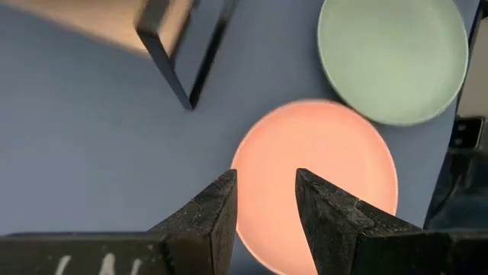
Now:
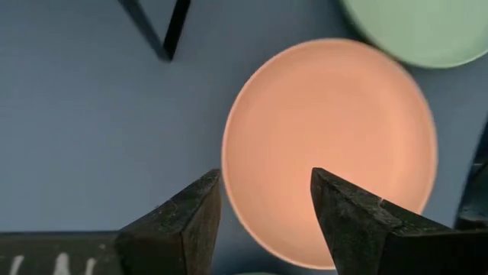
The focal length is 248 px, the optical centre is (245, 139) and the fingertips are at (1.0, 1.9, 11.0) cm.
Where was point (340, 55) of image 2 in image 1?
[322, 113]
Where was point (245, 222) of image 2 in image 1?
[247, 243]
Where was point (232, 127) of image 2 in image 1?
[238, 161]
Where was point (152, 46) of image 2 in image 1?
[179, 98]
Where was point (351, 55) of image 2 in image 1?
[332, 112]
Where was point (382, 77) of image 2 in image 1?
[355, 130]
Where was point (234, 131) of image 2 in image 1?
[240, 164]
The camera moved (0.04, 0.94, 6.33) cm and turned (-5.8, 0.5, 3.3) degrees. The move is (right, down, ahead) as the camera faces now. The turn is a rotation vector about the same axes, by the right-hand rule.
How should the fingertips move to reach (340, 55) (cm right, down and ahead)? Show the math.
Same point in image 1: (322, 113)
Lens distortion: small
Corrected for the turn = (322, 113) rotated by (5.8, -0.5, -3.3) degrees = (319, 83)
Disparity in y = 83 − 55 = 28 px
Pixels from centre = 83 − 139 = -56 px
Depth = (focal length × move down − pixels from centre × move ahead) / disparity = (248 × 0.94 − (-56) × 6.33) / 28 = (233.12 − (-354.48)) / 28 = 587.6 / 28 = 21.0 cm
Right of the camera = (x − centre x) × depth / focal length = (340 − 245) × 21.0 / 248 = 8.0 cm
Down from the camera = (y − centre y) × depth / focal length = (55 − 139) × 21.0 / 248 = -7.1 cm
From the fingertips = (right, down, depth) − fingertips = (8.0, -7.1, 21.0) − (1.0, 1.9, 11.0) = (7.0, -9.0, 10.0) cm
Is that point where the fingertips would close? no
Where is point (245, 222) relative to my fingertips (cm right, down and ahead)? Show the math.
Same point in image 1: (247, 243)
Lens distortion: small
Corrected for the turn = (247, 243) rotated by (5.8, -0.5, -3.3) degrees = (250, 214)
Disparity in y = 214 − 222 = -8 px, too small to triangulate
Estimated depth ≈ 19.1 cm
Right of the camera = (x − centre x) × depth / focal length = (245 − 245) × 19.1 / 248 = 0.0 cm
Down from the camera = (y − centre y) × depth / focal length = (222 − 139) × 19.1 / 248 = 6.4 cm
From the fingertips = (right, down, depth) − fingertips = (0.0, 6.4, 19.1) − (1.0, 1.9, 11.0) = (-1.0, 4.5, 8.1) cm
Is that point where the fingertips would close? no
